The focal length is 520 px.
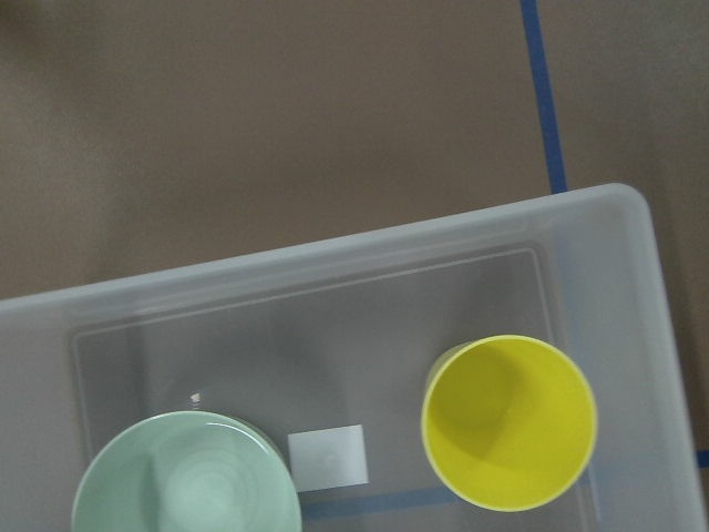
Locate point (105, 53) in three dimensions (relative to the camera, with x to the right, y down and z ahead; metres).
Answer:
(-0.162, -0.140, 0.334)

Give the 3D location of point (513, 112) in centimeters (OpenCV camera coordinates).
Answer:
(10.0, -9.9, 32.5)

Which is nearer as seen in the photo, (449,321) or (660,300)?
(660,300)

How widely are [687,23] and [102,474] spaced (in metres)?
0.447

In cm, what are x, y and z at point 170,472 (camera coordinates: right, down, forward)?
(-11.2, 12.4, 31.3)

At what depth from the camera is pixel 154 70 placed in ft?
1.090

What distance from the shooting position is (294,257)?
22.0cm

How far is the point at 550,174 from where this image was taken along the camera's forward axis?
12.66 inches

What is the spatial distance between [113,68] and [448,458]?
0.313 meters

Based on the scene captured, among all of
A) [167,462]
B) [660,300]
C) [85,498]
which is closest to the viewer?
[660,300]

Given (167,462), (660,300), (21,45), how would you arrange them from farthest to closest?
(21,45), (167,462), (660,300)

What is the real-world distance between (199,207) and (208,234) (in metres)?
0.018

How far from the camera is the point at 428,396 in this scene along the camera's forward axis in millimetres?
231

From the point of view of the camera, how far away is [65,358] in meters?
0.320

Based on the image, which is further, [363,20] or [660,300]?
[363,20]

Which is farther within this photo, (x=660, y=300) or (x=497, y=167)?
(x=497, y=167)

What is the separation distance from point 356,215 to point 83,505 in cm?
22.6

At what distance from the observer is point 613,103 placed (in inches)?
12.73

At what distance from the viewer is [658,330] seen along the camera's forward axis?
0.219 metres

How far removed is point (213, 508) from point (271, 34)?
297 millimetres

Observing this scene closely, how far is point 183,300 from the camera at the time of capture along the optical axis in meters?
0.319

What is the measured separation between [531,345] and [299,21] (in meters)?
0.245

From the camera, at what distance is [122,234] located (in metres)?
0.326
